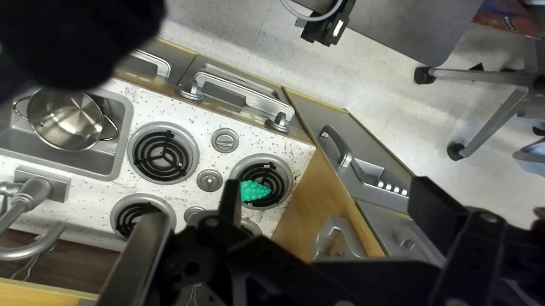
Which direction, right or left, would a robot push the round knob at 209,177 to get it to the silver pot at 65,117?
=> left
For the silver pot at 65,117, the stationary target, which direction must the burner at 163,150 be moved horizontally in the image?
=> left
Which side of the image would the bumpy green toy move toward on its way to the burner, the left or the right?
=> left
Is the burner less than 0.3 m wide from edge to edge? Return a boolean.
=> true
